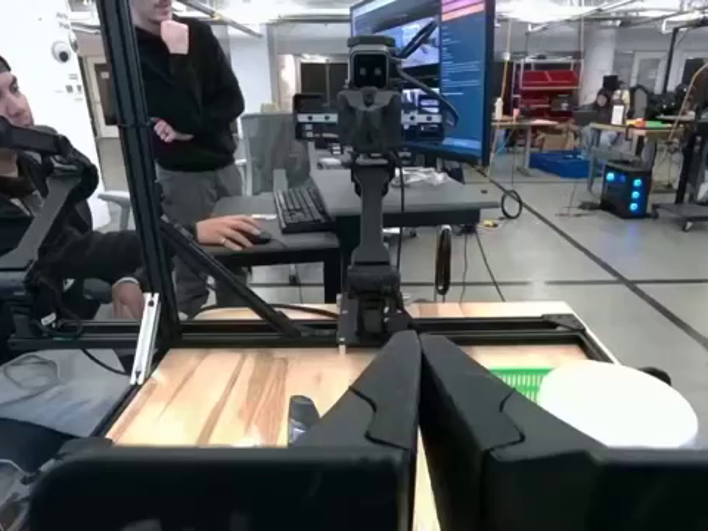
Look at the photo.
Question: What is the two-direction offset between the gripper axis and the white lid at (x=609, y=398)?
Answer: It's 16.4 centimeters to the right and 15.9 centimeters down in the gripper's frame.

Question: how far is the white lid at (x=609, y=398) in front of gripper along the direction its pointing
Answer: Approximately 20.2 centimeters.

